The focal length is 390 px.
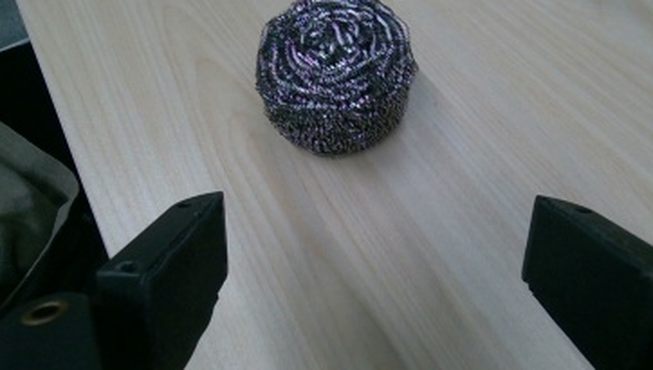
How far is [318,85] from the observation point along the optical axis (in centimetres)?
12.9

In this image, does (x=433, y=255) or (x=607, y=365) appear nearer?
(x=607, y=365)

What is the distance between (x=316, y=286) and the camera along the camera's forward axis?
141 mm

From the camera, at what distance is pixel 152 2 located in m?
0.203

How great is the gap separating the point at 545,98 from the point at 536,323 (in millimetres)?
91

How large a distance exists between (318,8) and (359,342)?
4.67 inches

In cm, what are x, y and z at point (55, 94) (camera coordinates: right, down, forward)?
(-12.7, -4.2, 18.5)

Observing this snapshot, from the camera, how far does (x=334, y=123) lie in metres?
0.135

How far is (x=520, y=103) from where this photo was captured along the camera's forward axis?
0.161 meters

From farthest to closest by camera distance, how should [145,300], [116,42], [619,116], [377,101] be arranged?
[116,42], [619,116], [377,101], [145,300]

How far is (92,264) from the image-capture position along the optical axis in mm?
287

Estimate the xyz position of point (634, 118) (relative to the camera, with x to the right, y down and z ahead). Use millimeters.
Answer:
(125, -27, 154)

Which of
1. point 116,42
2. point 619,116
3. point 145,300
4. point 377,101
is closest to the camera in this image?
point 145,300

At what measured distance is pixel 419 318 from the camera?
0.439ft

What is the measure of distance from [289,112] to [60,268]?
0.787 feet

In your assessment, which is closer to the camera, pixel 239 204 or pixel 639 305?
pixel 639 305

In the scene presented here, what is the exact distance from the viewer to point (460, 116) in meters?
0.162

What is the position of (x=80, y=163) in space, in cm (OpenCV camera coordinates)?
(-10.5, -0.9, 17.0)

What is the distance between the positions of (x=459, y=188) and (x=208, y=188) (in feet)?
0.326

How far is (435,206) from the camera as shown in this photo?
148mm

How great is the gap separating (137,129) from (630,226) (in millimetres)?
201

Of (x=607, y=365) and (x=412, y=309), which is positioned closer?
(x=607, y=365)
